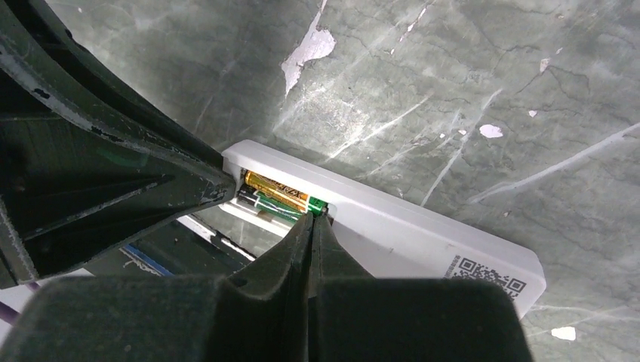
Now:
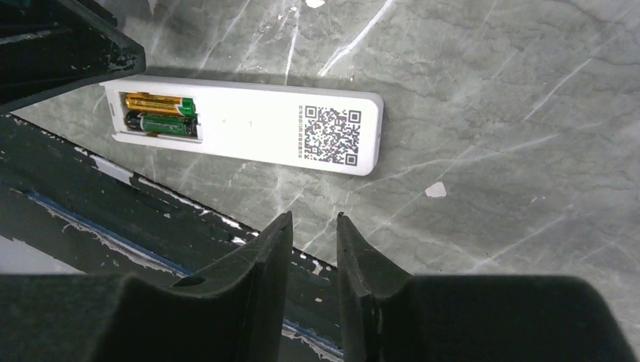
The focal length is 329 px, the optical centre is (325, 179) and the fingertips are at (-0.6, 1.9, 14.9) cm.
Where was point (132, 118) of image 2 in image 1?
[246, 193]
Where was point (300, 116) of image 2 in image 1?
[452, 264]
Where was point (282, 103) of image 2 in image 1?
[435, 245]
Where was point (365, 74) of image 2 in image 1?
[525, 213]
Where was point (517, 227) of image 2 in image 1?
out of view
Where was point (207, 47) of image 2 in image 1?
[344, 142]
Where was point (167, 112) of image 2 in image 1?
[287, 200]
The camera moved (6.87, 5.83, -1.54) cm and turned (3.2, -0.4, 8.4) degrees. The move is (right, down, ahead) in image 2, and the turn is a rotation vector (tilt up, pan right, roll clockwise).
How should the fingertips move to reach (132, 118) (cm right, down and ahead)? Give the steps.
In image 1: (246, 193)
Lens distortion: small
With the camera's turn undone = (246, 193) rotated by (-3.2, 0.4, -8.4) degrees = (252, 223)
Parallax in x = 252 - 132 = 120 px
Pixels from centre = 252 - 325 = -73 px
Depth = (focal length * move right - pixels from centre * move ahead) / parallax = (329 * 6.87 - (-73) * (-1.54)) / 120 = (2260.23 - 112.42) / 120 = 2147.81 / 120 = 17.9 cm
Right of the camera = (x - centre x) * depth / focal length = (132 - 325) * 17.9 / 329 = -10.5 cm
Down from the camera = (y - centre y) * depth / focal length = (118 - 179) * 17.9 / 329 = -3.3 cm
From the fingertips = (right, down, depth) - fingertips = (-10.5, -3.3, 17.9) - (-0.6, 1.9, 14.9) = (-9.9, -5.2, 3.0) cm
Between the fingers? no
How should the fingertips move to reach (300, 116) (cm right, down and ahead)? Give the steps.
In image 1: (452, 264)
Lens distortion: small
With the camera's turn undone = (452, 264) rotated by (-3.2, 0.4, -8.4) degrees = (469, 264)
Parallax in x = 469 - 300 = 169 px
Pixels from centre = 469 - 325 = 144 px
Depth = (focal length * move right - pixels from centre * move ahead) / parallax = (329 * 6.87 - 144 * (-1.54)) / 169 = (2260.23 - (-221.76)) / 169 = 2481.99 / 169 = 14.7 cm
Right of the camera = (x - centre x) * depth / focal length = (300 - 325) * 14.7 / 329 = -1.1 cm
Down from the camera = (y - centre y) * depth / focal length = (116 - 179) * 14.7 / 329 = -2.8 cm
From the fingertips = (right, down, depth) - fingertips = (-1.1, -2.8, 14.7) - (-0.6, 1.9, 14.9) = (-0.5, -4.7, -0.2) cm
Between the fingers? no
